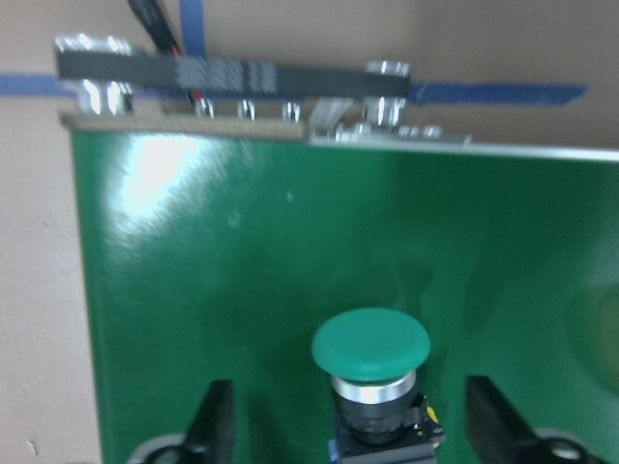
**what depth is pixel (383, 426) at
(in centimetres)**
14.9 centimetres.

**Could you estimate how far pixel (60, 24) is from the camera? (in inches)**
7.7 inches.

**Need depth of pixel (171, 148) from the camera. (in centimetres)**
14.4 centimetres.

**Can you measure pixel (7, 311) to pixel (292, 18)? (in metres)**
0.204 metres.

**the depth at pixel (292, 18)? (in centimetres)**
20.2 centimetres.

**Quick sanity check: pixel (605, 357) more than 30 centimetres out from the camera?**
No.

